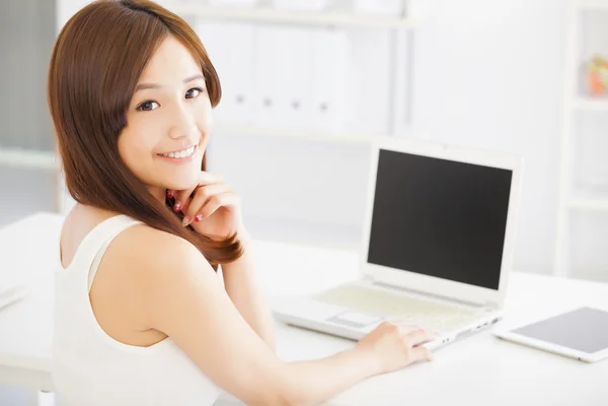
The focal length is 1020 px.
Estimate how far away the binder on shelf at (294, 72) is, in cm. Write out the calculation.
Edges: (297, 29), (297, 123)
Real size: about 32.3 cm
Apparent size = 123 - 29 = 94 px
Distance from the camera = focal length * real size / apparent size = 1020 * 32.3 / 94 = 350.5 cm
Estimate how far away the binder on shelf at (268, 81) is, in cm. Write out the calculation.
Edges: (268, 25), (271, 124)
Real size: about 34.4 cm
Apparent size = sqrt((271 - 268)^2 + (124 - 25)^2) = 99 px
Distance from the camera = focal length * real size / apparent size = 1020 * 34.4 / 99 = 354.4 cm
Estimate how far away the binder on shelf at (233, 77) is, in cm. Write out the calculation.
Edges: (223, 21), (223, 122)
Real size: about 35.4 cm
Apparent size = 122 - 21 = 101 px
Distance from the camera = focal length * real size / apparent size = 1020 * 35.4 / 101 = 357.5 cm
